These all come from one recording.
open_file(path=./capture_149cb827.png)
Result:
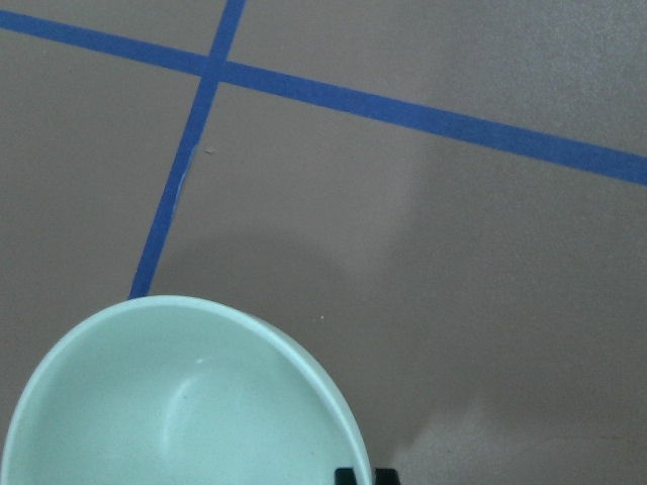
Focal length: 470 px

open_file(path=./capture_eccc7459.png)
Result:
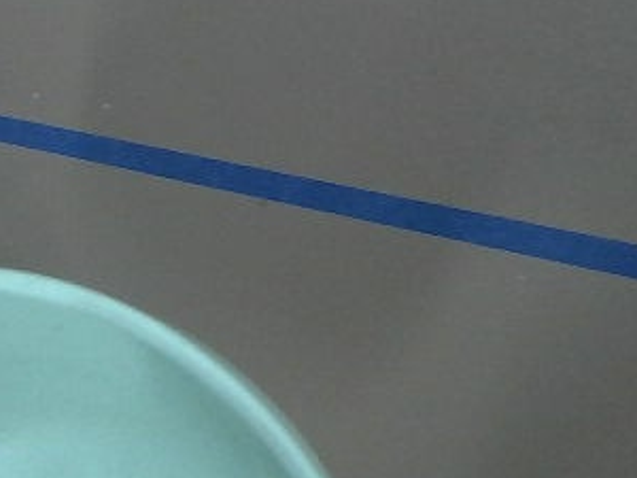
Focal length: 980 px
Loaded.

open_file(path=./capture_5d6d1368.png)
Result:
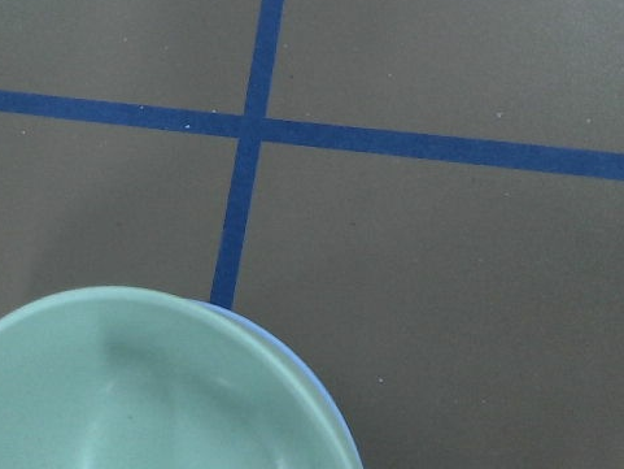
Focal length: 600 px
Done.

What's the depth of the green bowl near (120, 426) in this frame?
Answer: 8.3 inches.
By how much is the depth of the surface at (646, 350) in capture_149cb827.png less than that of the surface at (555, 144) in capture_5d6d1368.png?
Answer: 2.5 inches.
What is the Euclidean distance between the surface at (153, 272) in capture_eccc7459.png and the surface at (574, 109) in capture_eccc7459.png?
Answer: 6.1 inches.
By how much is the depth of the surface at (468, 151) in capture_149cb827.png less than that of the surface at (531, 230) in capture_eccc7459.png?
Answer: 4.7 inches.
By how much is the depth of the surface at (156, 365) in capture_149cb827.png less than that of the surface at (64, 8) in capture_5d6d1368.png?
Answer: 3.3 inches.
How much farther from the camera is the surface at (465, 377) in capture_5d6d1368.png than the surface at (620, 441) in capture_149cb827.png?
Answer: 2.4 inches.
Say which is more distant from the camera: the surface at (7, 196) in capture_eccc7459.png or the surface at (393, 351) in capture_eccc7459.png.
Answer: The surface at (7, 196) in capture_eccc7459.png.
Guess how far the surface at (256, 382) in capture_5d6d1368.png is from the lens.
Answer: 7.8 inches.
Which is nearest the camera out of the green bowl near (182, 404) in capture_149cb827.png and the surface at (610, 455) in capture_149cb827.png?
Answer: The surface at (610, 455) in capture_149cb827.png.
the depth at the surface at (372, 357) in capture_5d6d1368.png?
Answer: 9.1 inches.
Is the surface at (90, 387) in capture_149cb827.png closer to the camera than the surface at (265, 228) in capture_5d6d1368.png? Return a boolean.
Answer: True
